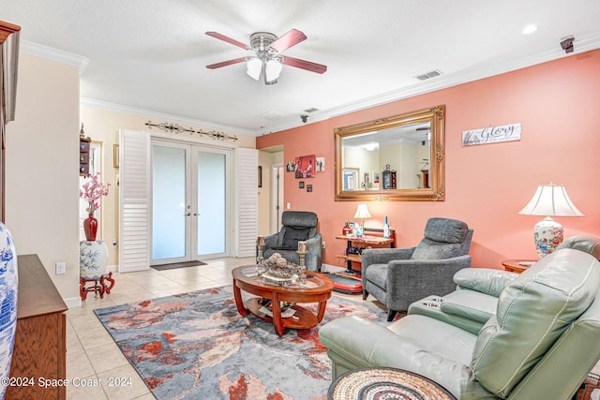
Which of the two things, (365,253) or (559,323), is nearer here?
(559,323)

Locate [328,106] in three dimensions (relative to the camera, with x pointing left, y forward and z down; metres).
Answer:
(-0.45, 4.86, -1.47)

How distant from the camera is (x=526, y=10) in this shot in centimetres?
236

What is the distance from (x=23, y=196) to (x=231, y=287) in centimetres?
237

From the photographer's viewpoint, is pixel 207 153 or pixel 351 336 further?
pixel 207 153

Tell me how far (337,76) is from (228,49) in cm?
132

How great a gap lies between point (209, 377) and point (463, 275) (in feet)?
6.31

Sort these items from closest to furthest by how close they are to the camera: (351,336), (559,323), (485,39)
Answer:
(559,323) → (351,336) → (485,39)

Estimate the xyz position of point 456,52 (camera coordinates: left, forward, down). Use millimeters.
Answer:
(-1537, 3047, -1449)

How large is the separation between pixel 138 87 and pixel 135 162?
1.33m

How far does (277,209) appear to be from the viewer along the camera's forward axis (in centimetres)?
709

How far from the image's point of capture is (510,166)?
3193mm

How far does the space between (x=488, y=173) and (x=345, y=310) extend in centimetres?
213

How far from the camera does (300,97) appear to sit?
14.6 ft

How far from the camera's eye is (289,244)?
16.0 ft

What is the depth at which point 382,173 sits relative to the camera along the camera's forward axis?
4387mm

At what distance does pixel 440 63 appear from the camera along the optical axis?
3281mm

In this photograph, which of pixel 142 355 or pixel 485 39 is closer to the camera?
pixel 142 355

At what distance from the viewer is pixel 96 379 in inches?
75.9

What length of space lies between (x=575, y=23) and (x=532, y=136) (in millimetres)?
964

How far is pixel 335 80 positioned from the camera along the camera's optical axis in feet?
12.4

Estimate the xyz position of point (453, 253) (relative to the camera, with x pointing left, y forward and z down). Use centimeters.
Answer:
(-154, 310, 54)

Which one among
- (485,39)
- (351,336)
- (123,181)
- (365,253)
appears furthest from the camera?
(123,181)
